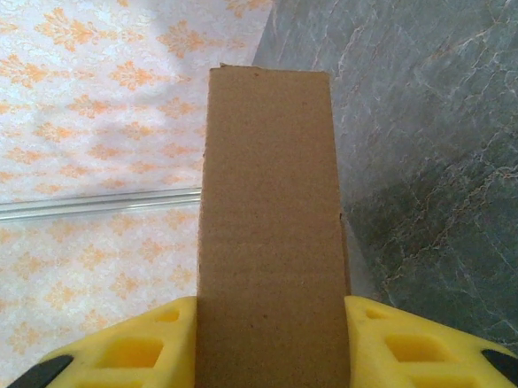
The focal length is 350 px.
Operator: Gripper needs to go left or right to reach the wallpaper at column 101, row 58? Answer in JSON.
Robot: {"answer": "left"}
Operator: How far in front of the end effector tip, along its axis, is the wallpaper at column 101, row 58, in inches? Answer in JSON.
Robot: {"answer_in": 14.7}
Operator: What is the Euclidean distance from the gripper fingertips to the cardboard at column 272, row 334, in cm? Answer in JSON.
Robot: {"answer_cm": 0.9}
